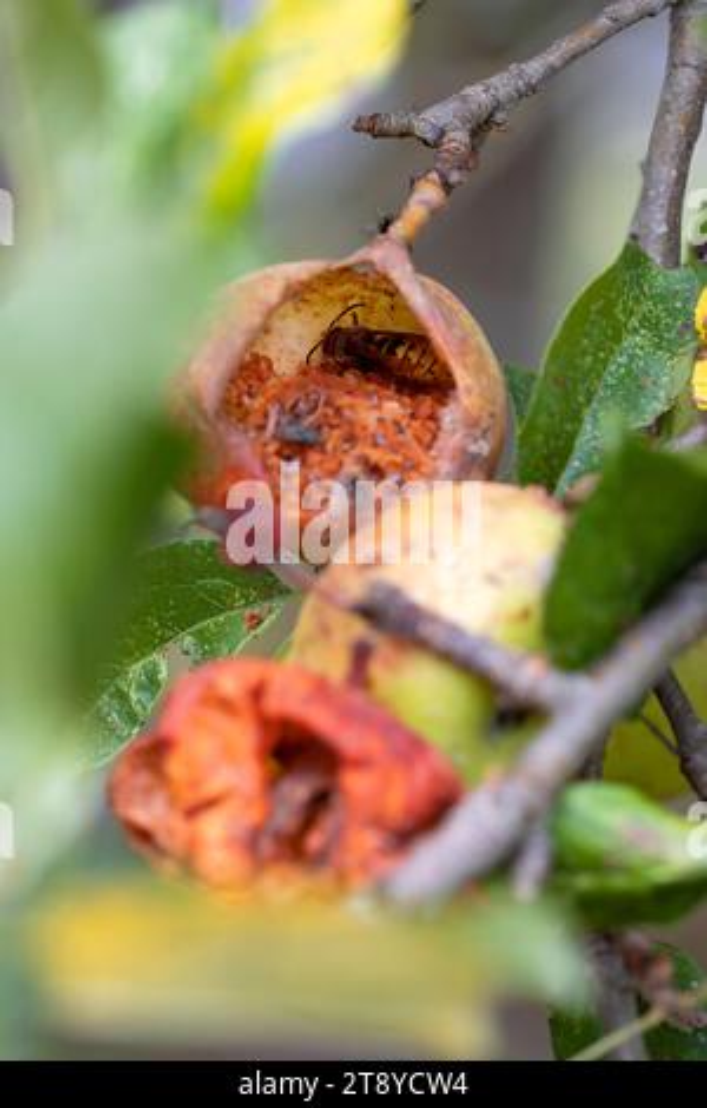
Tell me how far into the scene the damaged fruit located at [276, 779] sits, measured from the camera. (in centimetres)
44.8
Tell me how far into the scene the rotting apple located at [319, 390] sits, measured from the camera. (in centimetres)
57.6
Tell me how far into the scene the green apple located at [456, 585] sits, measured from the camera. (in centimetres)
47.2
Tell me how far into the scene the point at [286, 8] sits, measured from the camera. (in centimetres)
44.7
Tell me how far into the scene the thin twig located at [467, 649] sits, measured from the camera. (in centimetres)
45.1
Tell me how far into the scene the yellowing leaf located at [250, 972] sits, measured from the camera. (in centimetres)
35.3
